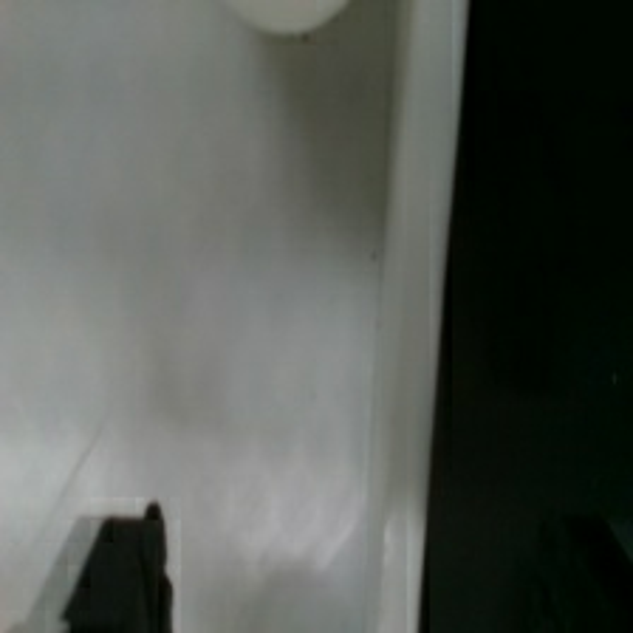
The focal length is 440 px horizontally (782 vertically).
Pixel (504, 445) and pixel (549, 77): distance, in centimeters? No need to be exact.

Roughly 4 centimeters in a straight line.

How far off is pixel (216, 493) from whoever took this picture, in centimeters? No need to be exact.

I'd say 11 centimeters.

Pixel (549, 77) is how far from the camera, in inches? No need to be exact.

It's 3 inches away.

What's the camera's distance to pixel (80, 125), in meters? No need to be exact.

Roughly 0.09 meters from the viewpoint.

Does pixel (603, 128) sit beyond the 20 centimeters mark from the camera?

No

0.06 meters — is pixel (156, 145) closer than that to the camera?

No

